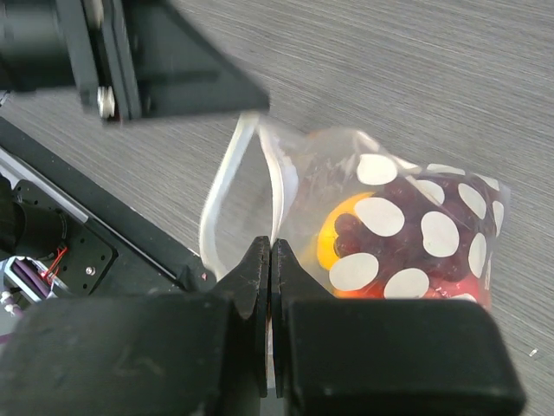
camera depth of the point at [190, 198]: 16in.
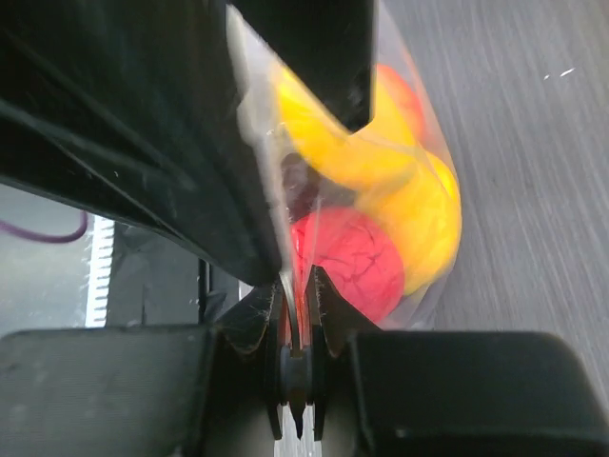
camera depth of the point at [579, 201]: 12in.
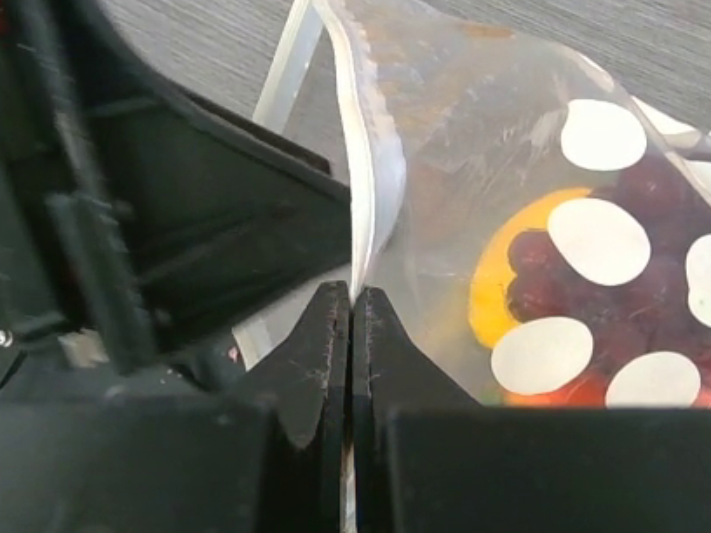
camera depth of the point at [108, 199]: 6in.
